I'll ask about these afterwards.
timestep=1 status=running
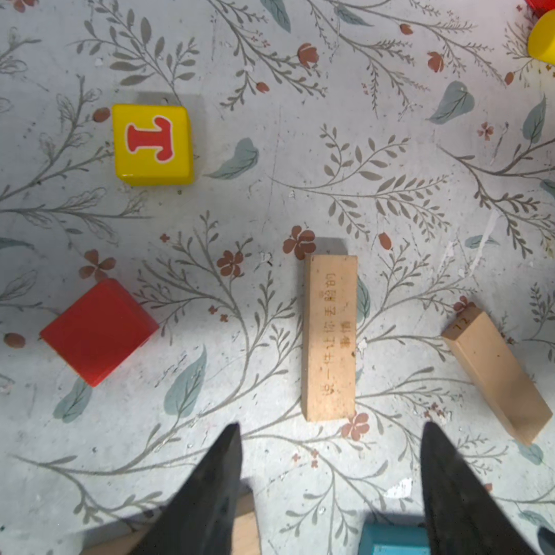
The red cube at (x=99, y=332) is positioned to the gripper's left.
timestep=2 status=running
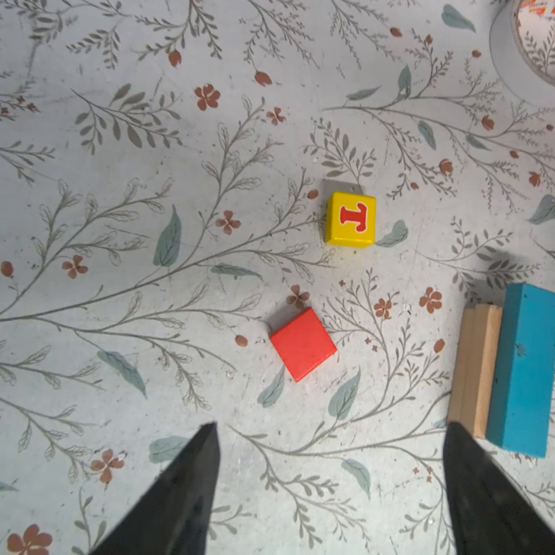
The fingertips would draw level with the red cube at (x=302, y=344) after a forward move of 0.099 m.
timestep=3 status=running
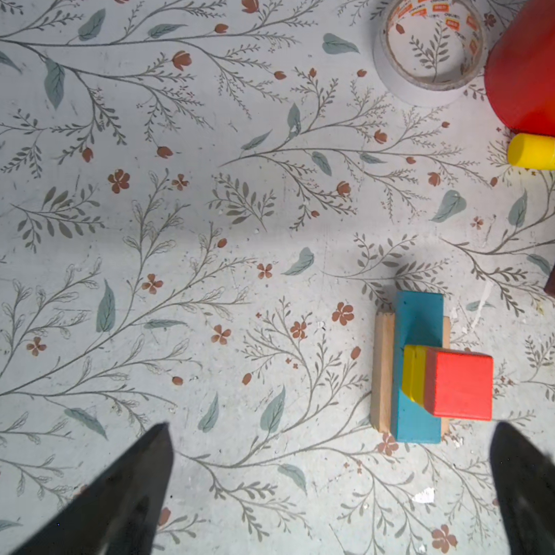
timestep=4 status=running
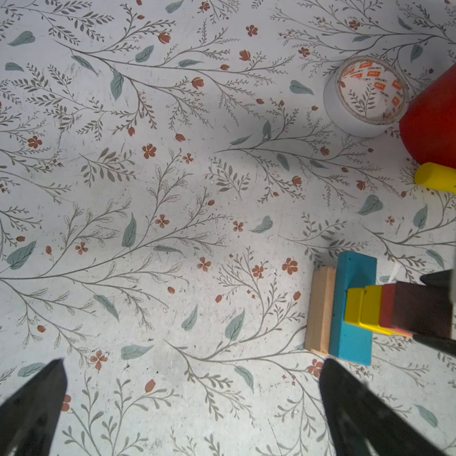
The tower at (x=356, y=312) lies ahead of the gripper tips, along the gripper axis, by 0.098 m.
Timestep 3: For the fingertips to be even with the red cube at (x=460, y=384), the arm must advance 0.066 m.
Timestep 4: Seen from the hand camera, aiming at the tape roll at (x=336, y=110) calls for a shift up.
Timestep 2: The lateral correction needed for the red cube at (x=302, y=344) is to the left.
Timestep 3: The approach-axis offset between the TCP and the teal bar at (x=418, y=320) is 0.125 m.
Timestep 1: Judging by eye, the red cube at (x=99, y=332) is 0.145 m from the camera.
